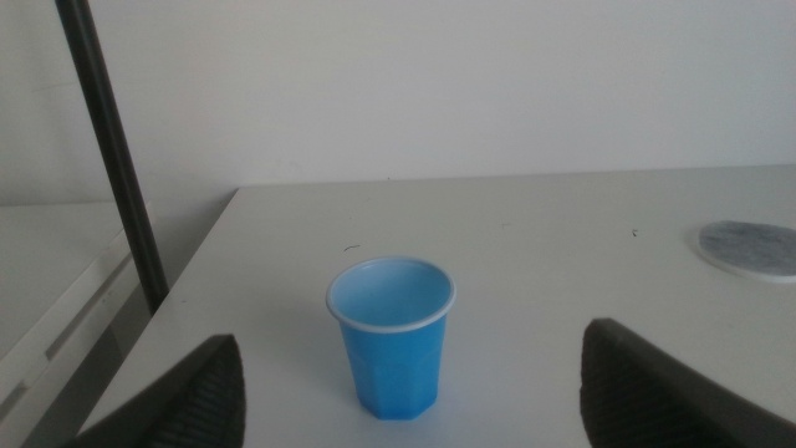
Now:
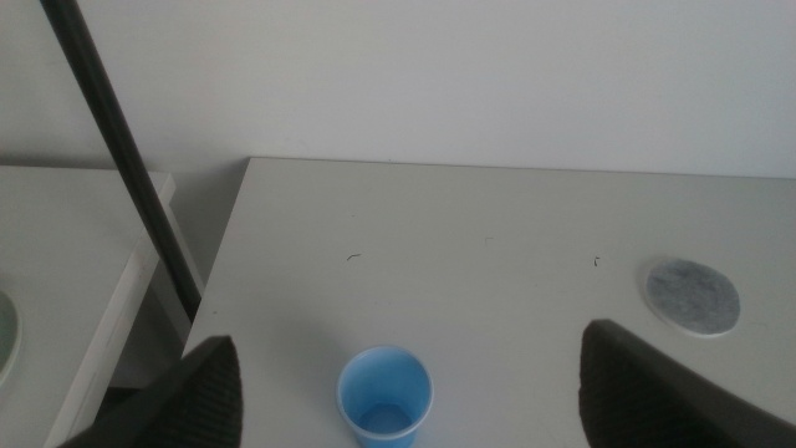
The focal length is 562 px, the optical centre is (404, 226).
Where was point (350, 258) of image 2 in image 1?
[347, 249]
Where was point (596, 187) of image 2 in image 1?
[616, 184]
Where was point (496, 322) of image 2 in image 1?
[527, 287]
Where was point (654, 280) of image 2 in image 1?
[708, 239]
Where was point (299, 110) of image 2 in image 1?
[291, 122]
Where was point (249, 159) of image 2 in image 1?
[237, 190]
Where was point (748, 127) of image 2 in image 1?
[763, 108]
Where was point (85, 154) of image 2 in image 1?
[63, 201]
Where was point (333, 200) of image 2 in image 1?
[328, 211]
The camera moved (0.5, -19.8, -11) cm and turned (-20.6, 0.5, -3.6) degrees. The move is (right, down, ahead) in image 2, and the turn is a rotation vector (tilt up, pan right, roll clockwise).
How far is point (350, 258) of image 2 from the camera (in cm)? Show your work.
Same point in image 1: (347, 249)
Lens distortion: small
Without the rotation = (347, 249) rotated by (20.6, -0.5, 3.6) degrees = (344, 37)
Parallax in y = 37 - 258 = -221 px
Pixels from centre = 37 - 226 = -189 px
Depth = (focal length * move down - pixels from centre * move ahead) / parallax = (562 * (-19.8) - (-189) * (-11)) / (-221) = (-11127.6 - 2079) / (-221) = -13206.6 / (-221) = 59.8 cm
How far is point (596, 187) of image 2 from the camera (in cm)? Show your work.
Same point in image 1: (616, 184)
Lens distortion: small
Without the rotation = (616, 184) rotated by (20.6, -0.5, 3.6) degrees = (639, -19)
Parallax in y = -19 - 187 = -206 px
Pixels from centre = -19 - 226 = -245 px
Depth = (focal length * move down - pixels from centre * move ahead) / parallax = (562 * (-19.8) - (-245) * (-11)) / (-206) = (-11127.6 - 2695) / (-206) = -13822.6 / (-206) = 67.1 cm
